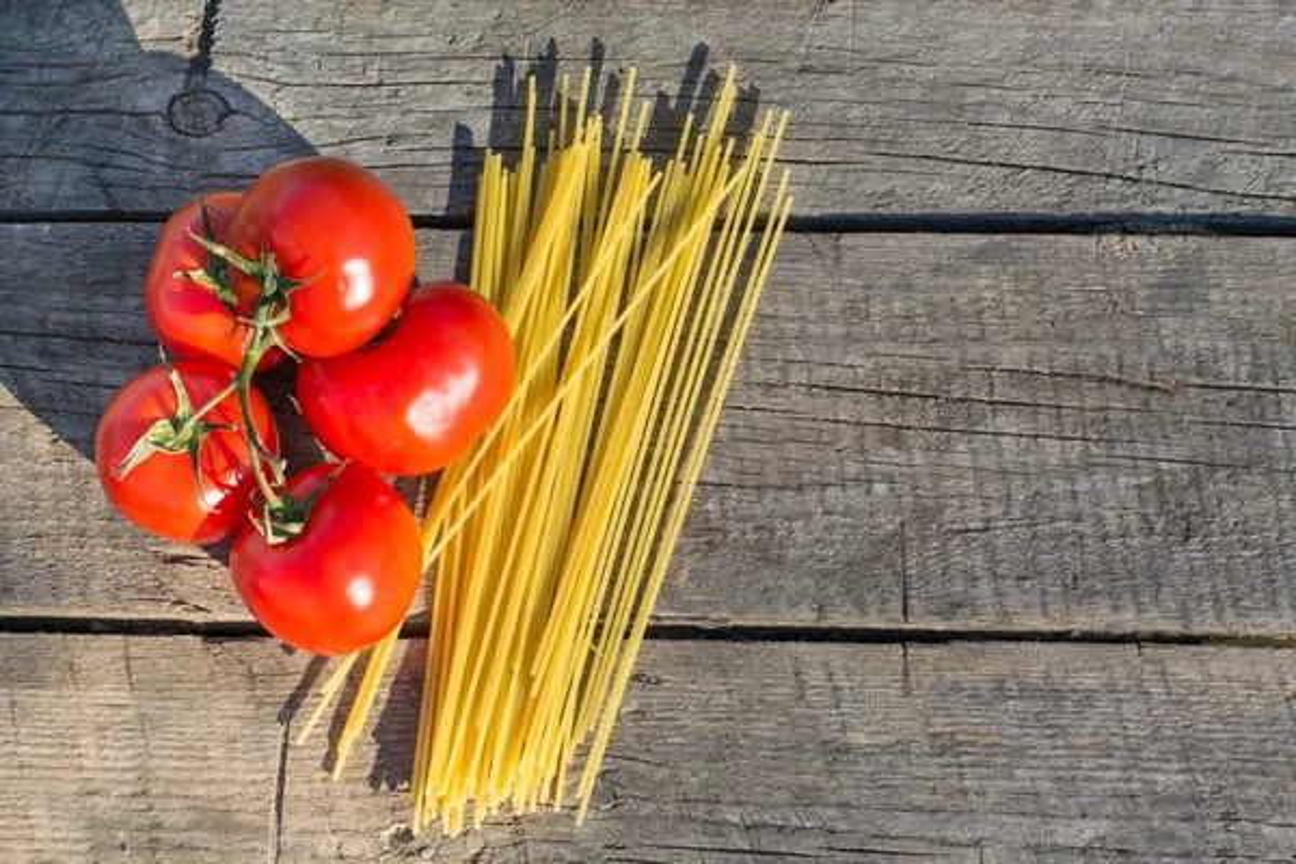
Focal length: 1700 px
what is distance of the tomato cluster at column 351, row 396 to the camera
Report lengths in centimetres.
Answer:
55.0
What's the spatial distance between the green stem at column 247, row 405 and the yellow pasta at column 582, row 446? Report lengths in centimetres.
Answer:
13.8
The green stem at column 247, row 405 — depth? Report lengths in centimetres.
Answer:
50.1
Roughly how far is the red tomato at column 413, row 385 from the tomato cluster at column 351, row 396 in the actual scene? Report lengths in centimetres.
Answer:
2.1
Straight-line distance, the point at column 880, row 735 to the point at column 916, row 636? Report lengths in centimetres.
Answer:
3.8
